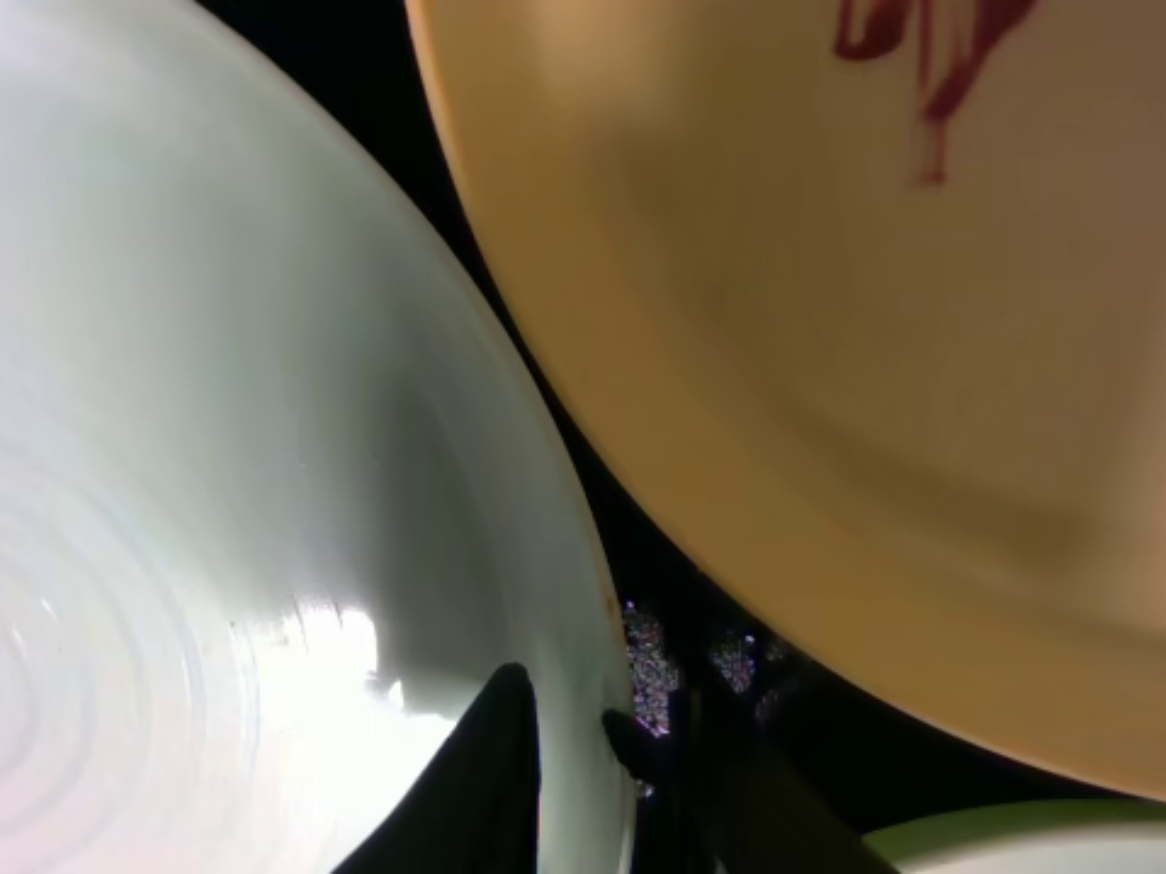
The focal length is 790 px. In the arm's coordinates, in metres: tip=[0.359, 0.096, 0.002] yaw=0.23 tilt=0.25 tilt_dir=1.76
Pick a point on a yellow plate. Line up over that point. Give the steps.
Yellow plate: at (926, 258)
Spot straight below the gripper: (581, 714)
Gap right in the picture ≈ 0.038 m
Gap up in the picture ≈ 0.055 m
Picture right, in the arm's axes = (cos(yaw), sin(yaw)) = (cos(0.23), sin(0.23)) = (0.974, 0.228)
Picture up, in the arm's axes = (-sin(yaw), cos(yaw)) = (-0.228, 0.974)
Move = gap right × picture right + gap up × picture up = 0.038 × (0.974, 0.228) + 0.055 × (-0.228, 0.974) = (0.024, 0.062) m
Goal = tip + move = (0.359, 0.096) + (0.024, 0.062) = (0.383, 0.158) m
Length of the move = √(0.024² + 0.062²) = 0.066 m
Lined up before moving (within 0.02 m)? 0.066 ≥ 0.02, so no
